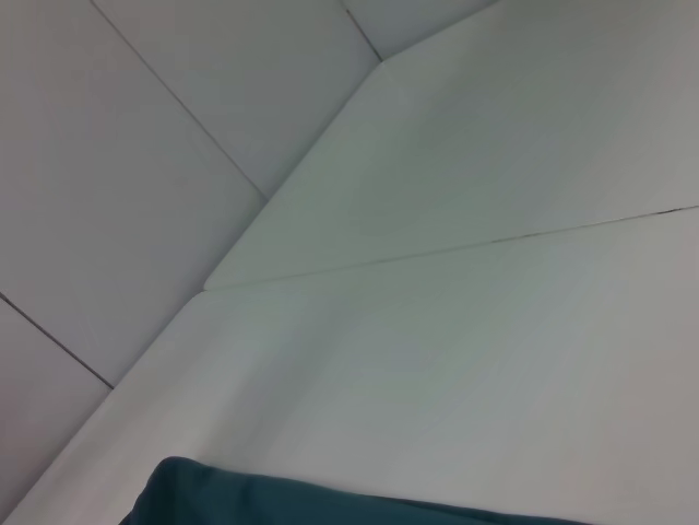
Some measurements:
- Measure how far the shirt seen at [273, 501] and the point at [199, 347] are from each other. Report lengths in centimeters. A rough figure will do. Answer in JSON.
- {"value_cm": 37}
- Camera-to-shirt seen at [273, 501] range in centimeters? A rough figure will do. Answer in JSON.
- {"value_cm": 49}
- How far away from the viewer does the point at [366, 147] sit in centimeters? A rough figure will do. Answer in JSON.
- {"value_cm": 98}
- Does the point at [252, 352] appear closer to the camera than the point at [222, 254] in this picture? Answer in JSON.
- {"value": true}
- How far off is the point at [222, 254] from the point at [252, 352] in centimeters? A rough figure will do. Answer in JSON.
- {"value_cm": 37}
- What depth does the camera see the point at [185, 475] at in centimeters? A rough figure will do. Answer in JSON.
- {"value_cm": 56}
- Estimate the distance from the camera to the point at [199, 347]. Report lengths in centimeters. A rough figure will do. Answer in JSON.
- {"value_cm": 82}
